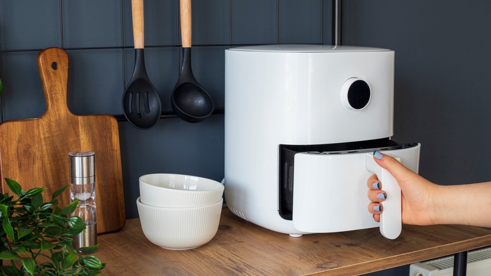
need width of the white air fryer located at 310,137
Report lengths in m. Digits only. 0.264
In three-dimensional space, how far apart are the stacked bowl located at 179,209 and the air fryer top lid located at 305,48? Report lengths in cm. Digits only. 32.5
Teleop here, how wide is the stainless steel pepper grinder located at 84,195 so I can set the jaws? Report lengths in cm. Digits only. 3.6
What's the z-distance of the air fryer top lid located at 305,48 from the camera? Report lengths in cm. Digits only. 139.9
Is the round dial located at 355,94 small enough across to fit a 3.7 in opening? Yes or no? yes
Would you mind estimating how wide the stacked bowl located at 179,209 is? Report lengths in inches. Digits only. 5.0
